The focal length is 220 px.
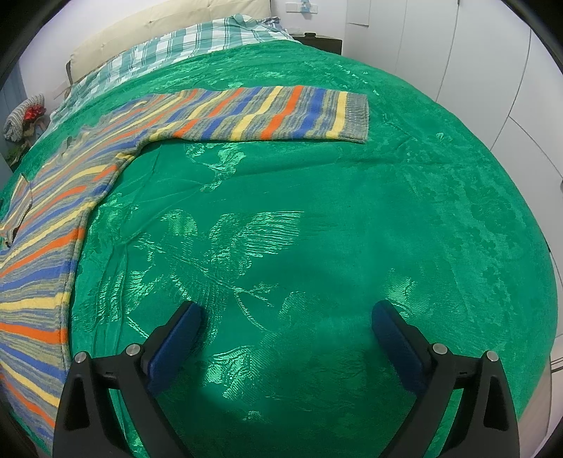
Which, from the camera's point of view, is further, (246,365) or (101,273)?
(101,273)

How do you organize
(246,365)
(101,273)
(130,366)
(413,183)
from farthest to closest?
(413,183) → (101,273) → (246,365) → (130,366)

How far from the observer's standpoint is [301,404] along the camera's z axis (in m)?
0.078

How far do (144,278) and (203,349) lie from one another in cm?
5.7

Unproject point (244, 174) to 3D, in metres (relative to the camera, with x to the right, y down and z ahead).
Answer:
(-0.027, -0.047, 0.148)

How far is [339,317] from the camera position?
0.326ft

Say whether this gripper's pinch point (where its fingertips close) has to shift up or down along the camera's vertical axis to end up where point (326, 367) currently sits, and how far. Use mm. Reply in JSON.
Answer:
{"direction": "down", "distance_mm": 22}

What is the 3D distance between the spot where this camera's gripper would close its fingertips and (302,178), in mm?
81

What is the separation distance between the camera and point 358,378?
0.273 feet

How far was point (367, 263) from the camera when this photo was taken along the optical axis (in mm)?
111

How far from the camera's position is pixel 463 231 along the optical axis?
11.2cm

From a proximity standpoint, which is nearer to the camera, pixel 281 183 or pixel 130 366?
pixel 130 366

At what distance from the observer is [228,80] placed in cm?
26.0

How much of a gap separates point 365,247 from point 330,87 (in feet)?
0.693

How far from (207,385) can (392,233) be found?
0.130m

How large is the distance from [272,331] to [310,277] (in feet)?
0.108

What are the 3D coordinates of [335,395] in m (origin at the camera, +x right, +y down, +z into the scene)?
(0.025, 0.071, 0.080)

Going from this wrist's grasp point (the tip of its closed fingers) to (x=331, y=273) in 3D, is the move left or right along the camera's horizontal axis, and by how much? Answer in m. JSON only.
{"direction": "right", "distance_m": 0.024}

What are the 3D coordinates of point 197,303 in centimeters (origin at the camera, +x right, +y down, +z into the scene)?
(-4.4, 3.3, 10.4)

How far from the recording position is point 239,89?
22.7 centimetres

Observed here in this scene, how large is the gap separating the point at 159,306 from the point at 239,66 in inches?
16.36

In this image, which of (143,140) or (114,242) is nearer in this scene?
(114,242)

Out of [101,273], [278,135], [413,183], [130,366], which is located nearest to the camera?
[130,366]

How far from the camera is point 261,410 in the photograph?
0.252ft

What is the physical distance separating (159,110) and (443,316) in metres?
0.364

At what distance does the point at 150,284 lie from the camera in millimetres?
109

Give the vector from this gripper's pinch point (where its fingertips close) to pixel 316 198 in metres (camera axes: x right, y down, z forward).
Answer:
(0.020, -0.063, 0.004)
